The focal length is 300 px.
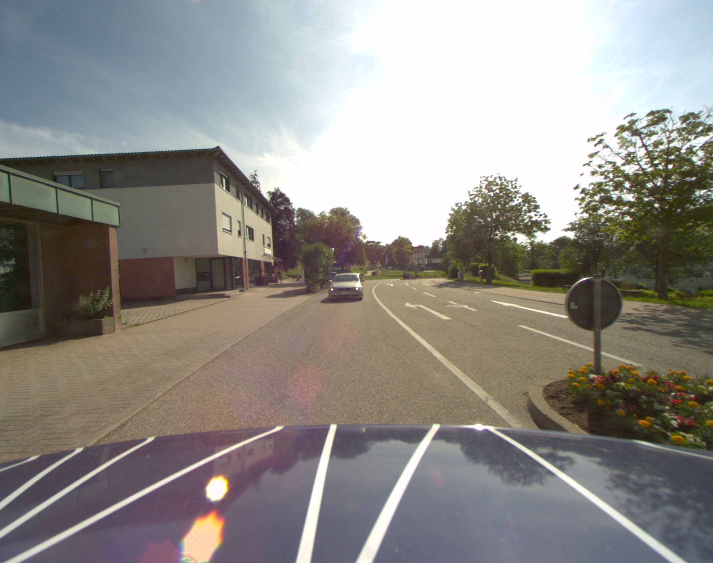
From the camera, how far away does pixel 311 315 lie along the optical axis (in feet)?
37.5

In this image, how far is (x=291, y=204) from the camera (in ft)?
179

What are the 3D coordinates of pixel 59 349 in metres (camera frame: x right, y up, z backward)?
(-6.84, -1.56, -6.51)

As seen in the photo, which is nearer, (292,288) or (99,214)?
(99,214)

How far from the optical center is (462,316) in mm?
10591

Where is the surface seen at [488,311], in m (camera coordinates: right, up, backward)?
(4.76, -1.10, -11.59)

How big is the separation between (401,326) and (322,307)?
5.62 metres

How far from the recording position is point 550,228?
30.8m

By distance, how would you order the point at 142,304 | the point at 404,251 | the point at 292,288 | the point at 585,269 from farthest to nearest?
the point at 404,251 → the point at 585,269 → the point at 292,288 → the point at 142,304

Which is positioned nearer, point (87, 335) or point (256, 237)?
point (87, 335)

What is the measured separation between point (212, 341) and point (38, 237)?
497cm

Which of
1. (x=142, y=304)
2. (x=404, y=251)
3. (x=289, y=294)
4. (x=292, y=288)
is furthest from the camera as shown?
(x=404, y=251)

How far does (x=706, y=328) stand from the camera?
8.22 m

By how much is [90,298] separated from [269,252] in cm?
2668

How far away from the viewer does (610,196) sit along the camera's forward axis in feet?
37.7

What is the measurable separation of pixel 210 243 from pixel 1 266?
12042 millimetres

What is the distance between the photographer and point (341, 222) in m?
34.8

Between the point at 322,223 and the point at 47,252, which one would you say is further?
the point at 322,223

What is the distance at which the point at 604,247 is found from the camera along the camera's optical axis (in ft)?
105

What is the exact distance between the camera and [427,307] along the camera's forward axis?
12987mm

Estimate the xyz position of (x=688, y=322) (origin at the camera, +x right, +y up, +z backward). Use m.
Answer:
(8.66, -1.06, -8.75)

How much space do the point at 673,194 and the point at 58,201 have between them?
58.2 feet

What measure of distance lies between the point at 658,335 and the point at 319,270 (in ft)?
57.4
